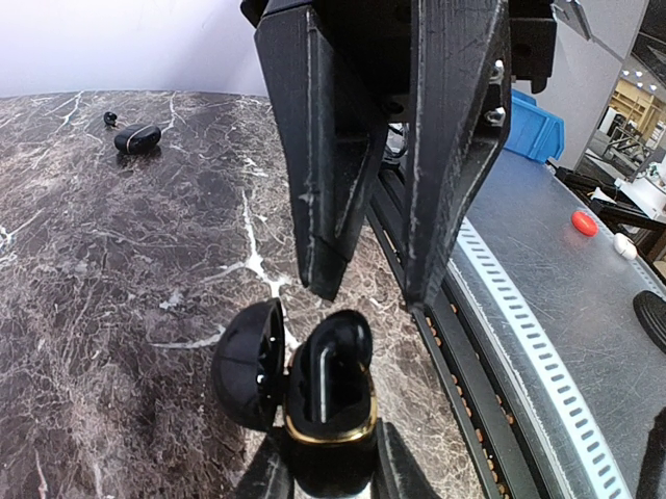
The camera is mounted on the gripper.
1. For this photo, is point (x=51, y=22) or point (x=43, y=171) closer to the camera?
point (x=43, y=171)
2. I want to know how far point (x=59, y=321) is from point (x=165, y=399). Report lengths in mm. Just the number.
91
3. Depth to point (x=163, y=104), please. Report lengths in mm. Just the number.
470
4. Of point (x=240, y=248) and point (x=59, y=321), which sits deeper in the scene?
point (x=240, y=248)
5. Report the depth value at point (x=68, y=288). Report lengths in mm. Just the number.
202
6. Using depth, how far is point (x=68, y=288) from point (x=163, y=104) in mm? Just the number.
370
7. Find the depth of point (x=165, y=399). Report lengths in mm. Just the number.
169
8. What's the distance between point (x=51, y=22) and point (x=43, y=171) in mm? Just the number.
417
